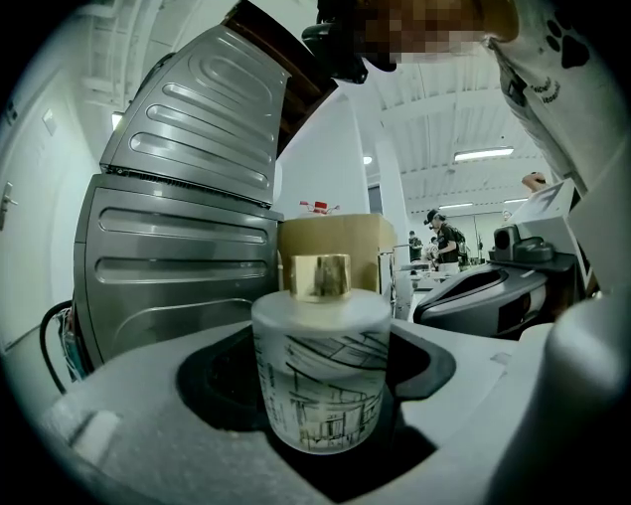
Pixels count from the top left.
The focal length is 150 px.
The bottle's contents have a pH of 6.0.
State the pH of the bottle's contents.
A pH of 6.0.
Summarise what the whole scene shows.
A whitish bottle with dark line artwork and a gold cap stands on a light surface with black patches. Behind it are ribbed grey metal panels and a tan box, with a person leaning in at the upper right. Other people and equipment are visible in the bright room beyond.
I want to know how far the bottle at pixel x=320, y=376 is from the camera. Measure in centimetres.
7.3 centimetres
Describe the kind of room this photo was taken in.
It is a bright indoor workspace with white walls, a high white ceiling and strip lights.
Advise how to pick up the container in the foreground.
Grip its body gently and keep it upright.
